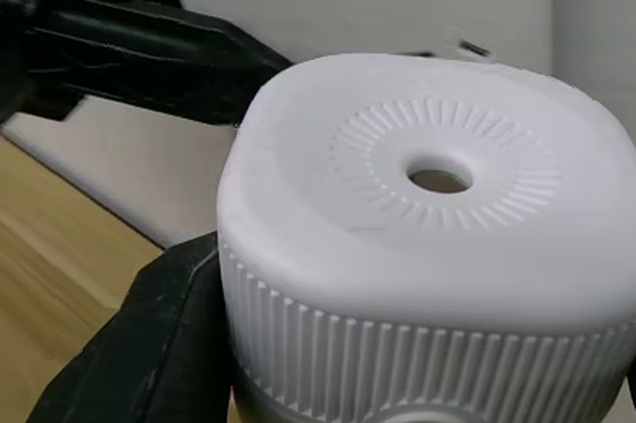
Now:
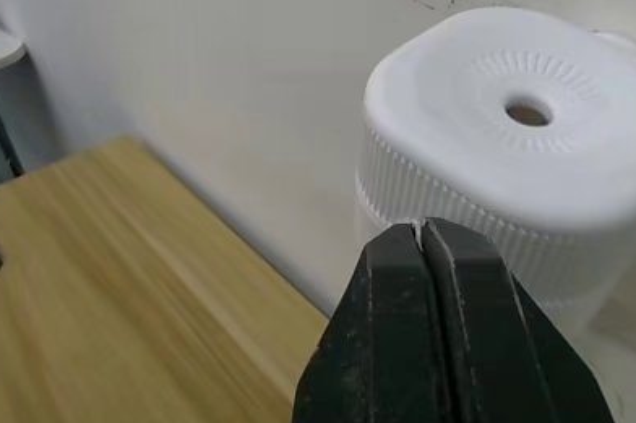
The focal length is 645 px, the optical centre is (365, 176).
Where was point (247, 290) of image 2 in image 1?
[109, 252]
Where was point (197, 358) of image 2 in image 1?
[64, 324]
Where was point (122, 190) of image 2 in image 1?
out of view
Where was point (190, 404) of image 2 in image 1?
[63, 368]
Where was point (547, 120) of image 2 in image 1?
moved
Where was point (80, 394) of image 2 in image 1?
out of view
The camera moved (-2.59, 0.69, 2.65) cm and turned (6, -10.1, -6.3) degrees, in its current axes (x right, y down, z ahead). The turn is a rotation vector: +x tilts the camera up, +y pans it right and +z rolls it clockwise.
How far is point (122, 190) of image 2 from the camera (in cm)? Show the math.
In image 1: out of view, so can't triangulate
Depth by eye ≈ 55.2 cm
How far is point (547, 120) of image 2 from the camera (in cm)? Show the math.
In image 1: it moved, so can't triangulate
Depth by eye ≈ 11.7 cm
